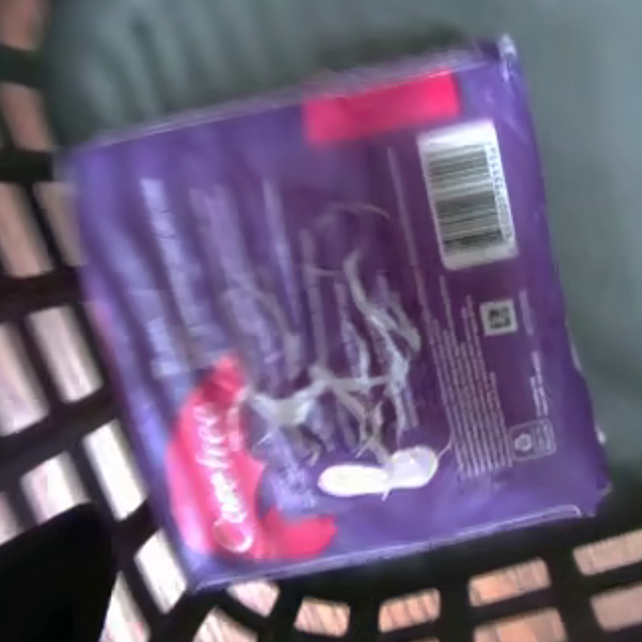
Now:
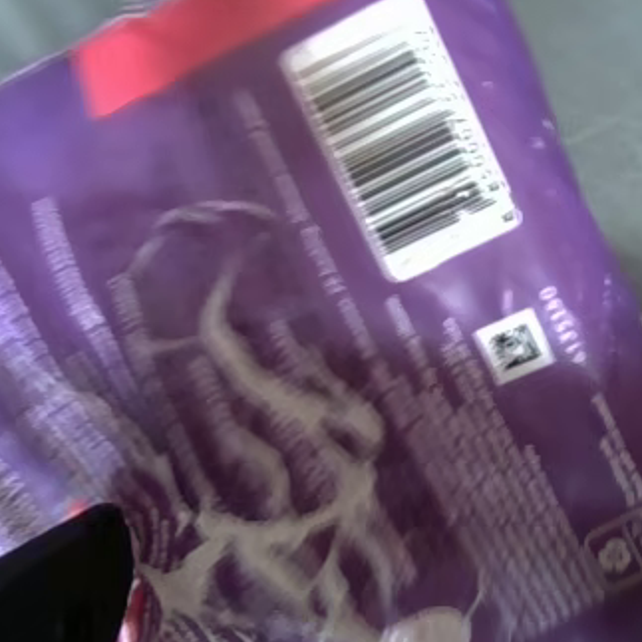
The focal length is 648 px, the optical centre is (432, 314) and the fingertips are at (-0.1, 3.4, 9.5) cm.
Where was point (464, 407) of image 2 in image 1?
[464, 342]
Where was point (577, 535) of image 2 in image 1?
[506, 426]
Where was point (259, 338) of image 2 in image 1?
[370, 281]
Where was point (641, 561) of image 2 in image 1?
[536, 448]
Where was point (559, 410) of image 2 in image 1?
[513, 356]
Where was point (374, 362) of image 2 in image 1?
[424, 308]
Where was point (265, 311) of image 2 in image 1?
[376, 267]
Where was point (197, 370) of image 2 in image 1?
[339, 289]
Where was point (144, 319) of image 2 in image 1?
[315, 255]
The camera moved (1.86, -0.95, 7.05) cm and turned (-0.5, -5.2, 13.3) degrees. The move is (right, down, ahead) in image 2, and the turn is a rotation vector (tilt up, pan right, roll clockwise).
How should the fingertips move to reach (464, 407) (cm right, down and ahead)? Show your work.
Match in image 1: (464, 342)
Lens distortion: small
Corrected for the turn = (464, 342) rotated by (0.5, 5.2, -13.3) degrees = (528, 322)
Shift in y = 322 - 407 = -85 px
Pixels from centre = 322 - 314 = 8 px
Depth = (focal length * move down - pixels from centre * move ahead) / shift = (648 * (-0.95) - 8 * 7.05) / (-85) = (-615.6 - 56.4) / (-85) = -672 / (-85) = 7.9 cm
Right of the camera = (x - centre x) * depth / focal length = (464 - 432) * 7.9 / 648 = 0.4 cm
Down from the camera = (y - centre y) * depth / focal length = (407 - 314) * 7.9 / 648 = 1.1 cm
From the fingertips = (right, down, depth) - fingertips = (0.4, 1.1, 7.9) - (-0.1, 3.4, 9.5) = (0.5, -2.3, -1.6) cm
Would closing now pinch that exact spot? no
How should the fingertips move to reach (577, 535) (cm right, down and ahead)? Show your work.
Match in image 1: (506, 426)
Lens distortion: small
Corrected for the turn = (506, 426) rotated by (0.5, 5.2, -13.3) degrees = (589, 395)
Shift in y = 395 - 535 = -140 px
Pixels from centre = 395 - 314 = 81 px
Depth = (focal length * move down - pixels from centre * move ahead) / shift = (648 * (-0.95) - 81 * 7.05) / (-140) = (-615.6 - 571.05) / (-140) = -1186.65 / (-140) = 8.5 cm
Right of the camera = (x - centre x) * depth / focal length = (577 - 432) * 8.5 / 648 = 1.9 cm
Down from the camera = (y - centre y) * depth / focal length = (535 - 314) * 8.5 / 648 = 2.9 cm
From the fingertips = (right, down, depth) - fingertips = (1.9, 2.9, 8.5) - (-0.1, 3.4, 9.5) = (2.0, -0.5, -1.0) cm
Would closing now pinch that exact spot? yes
